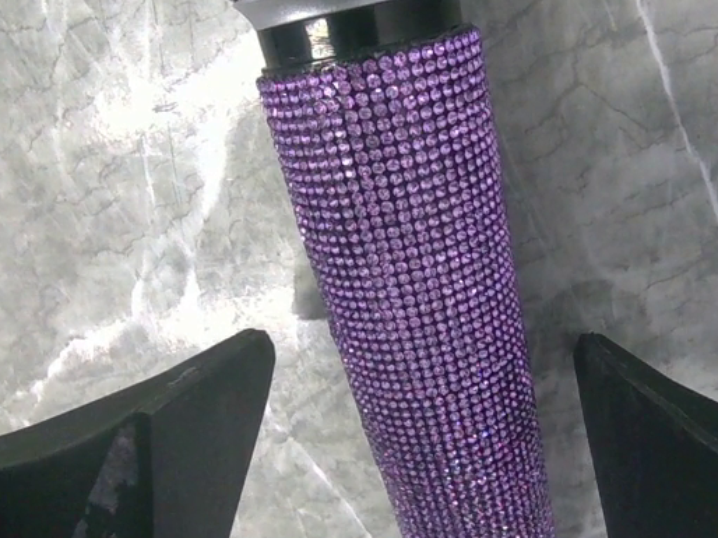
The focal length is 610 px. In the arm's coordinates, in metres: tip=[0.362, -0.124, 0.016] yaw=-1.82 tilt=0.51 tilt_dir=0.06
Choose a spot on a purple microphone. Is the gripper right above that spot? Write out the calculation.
Purple microphone: pixel (372, 85)
Where the gripper would land: (419, 341)
Error right in the picture ≈ 0.001 m
Error up in the picture ≈ 0.064 m
Picture right, in the arm's axes = (cos(yaw), sin(yaw)) = (cos(-1.82), sin(-1.82)) = (-0.247, -0.969)
Picture up, in the arm's axes = (-sin(yaw), cos(yaw)) = (0.969, -0.247)
Move = error right · picture right + error up · picture up = 0.001 · (-0.247, -0.969) + 0.064 · (0.969, -0.247) = (0.062, -0.017) m
Target = tip + move = (0.362, -0.124) + (0.062, -0.017) = (0.424, -0.141) m
Distance to move = √(0.062² + (-0.017)²) = 0.064 m
Lined up (within 0.02 m)? 0.064 ≥ 0.02, so no
